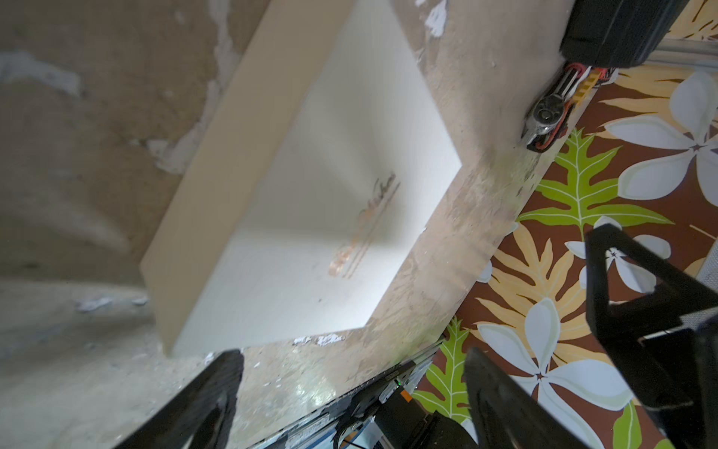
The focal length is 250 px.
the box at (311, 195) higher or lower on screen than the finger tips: higher
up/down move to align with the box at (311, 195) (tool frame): 64 millimeters up
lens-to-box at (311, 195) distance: 66 millimeters
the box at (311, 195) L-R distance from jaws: 12 millimeters left
